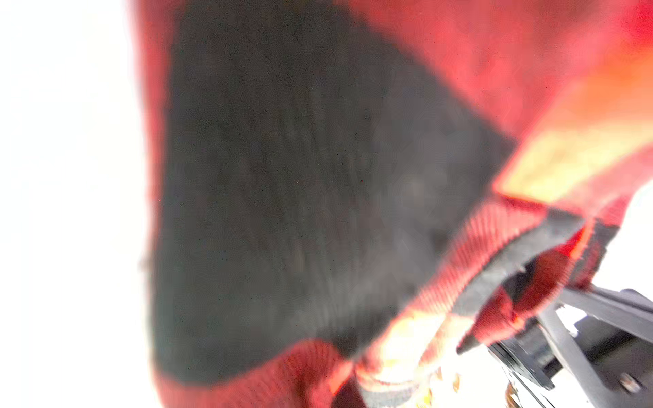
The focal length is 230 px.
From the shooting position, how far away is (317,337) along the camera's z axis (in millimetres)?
72

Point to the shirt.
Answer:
(282,177)

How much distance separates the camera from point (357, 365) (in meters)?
0.084

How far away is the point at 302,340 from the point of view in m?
0.070

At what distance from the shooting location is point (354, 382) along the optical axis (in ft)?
0.212

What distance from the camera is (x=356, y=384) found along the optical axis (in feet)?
0.208

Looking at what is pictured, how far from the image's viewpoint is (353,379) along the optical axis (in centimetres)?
6.7

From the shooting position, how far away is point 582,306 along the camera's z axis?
5.87 inches

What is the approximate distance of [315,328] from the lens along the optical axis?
7.0 cm
